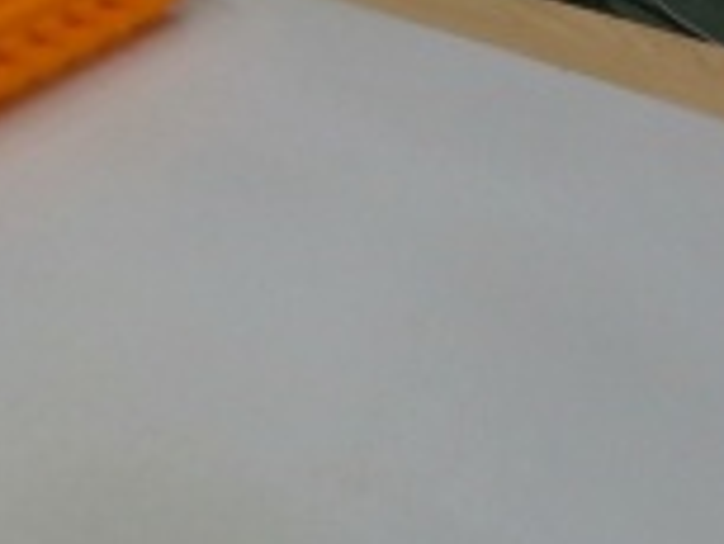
Comparing the white table sheet near x=418, y=338 and pixel x=248, y=186, the smaller distance from the camera belongs to the white table sheet near x=418, y=338.
Comparing pixel x=589, y=177 and pixel x=556, y=376, the smaller distance from the camera belongs to pixel x=556, y=376.
Comparing pixel x=362, y=101 and pixel x=87, y=338, the smaller distance from the camera belongs to pixel x=87, y=338.
Comparing pixel x=716, y=2 and pixel x=314, y=219, the smaller distance from the camera belongs to pixel x=314, y=219.
The distance from the white table sheet near x=418, y=338 to pixel x=716, y=2 is 1.73 m.
